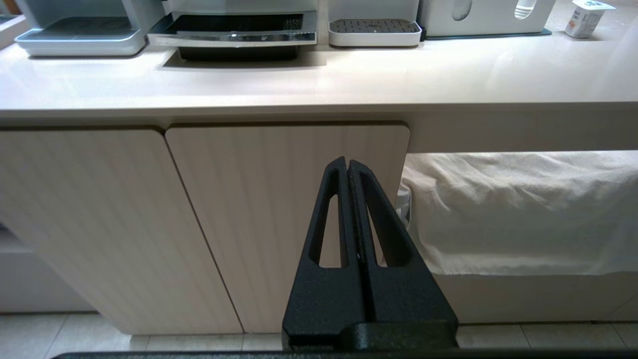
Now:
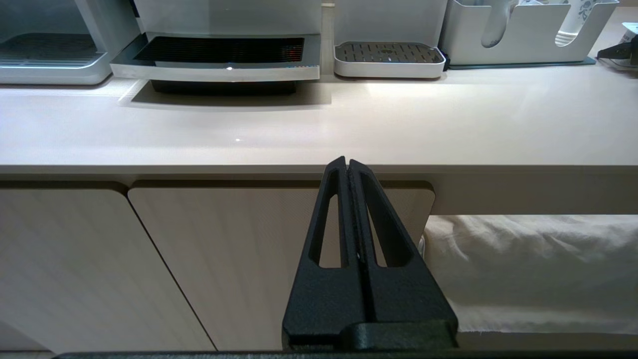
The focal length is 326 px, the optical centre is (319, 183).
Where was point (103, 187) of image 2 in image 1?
[146, 128]
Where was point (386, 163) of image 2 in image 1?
[369, 103]
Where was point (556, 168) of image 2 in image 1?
[504, 106]
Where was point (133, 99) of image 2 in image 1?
[164, 65]
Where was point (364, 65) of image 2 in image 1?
[354, 35]
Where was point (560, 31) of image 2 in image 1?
[518, 5]
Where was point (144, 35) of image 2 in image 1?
[170, 15]
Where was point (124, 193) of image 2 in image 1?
[162, 134]
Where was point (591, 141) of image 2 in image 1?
[534, 87]
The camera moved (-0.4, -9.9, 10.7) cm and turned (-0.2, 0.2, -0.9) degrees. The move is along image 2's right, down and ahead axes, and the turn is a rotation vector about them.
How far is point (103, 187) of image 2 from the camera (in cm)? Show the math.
Match in image 1: (146, 128)
Lens distortion: small
Corrected for the turn = (146, 128) rotated by (0.2, -0.2, 0.9) degrees = (145, 124)
Parallax in y = 124 - 187 = -63 px
Pixels from centre = 124 - 183 = -59 px
Depth = (focal length * move down - pixels from centre * move ahead) / parallax = (326 * (-9.9) - (-59) * 10.7) / (-63) = (-3227.4 - (-631.3)) / (-63) = -2596.1 / (-63) = 41.2 cm
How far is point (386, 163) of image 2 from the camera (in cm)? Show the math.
Match in image 1: (369, 103)
Lens distortion: small
Corrected for the turn = (369, 103) rotated by (0.2, -0.2, 0.9) degrees = (369, 103)
Parallax in y = 103 - 163 = -60 px
Pixels from centre = 103 - 183 = -80 px
Depth = (focal length * move down - pixels from centre * move ahead) / parallax = (326 * (-9.9) - (-80) * 10.7) / (-60) = (-3227.4 - (-856)) / (-60) = -2371.4 / (-60) = 39.5 cm
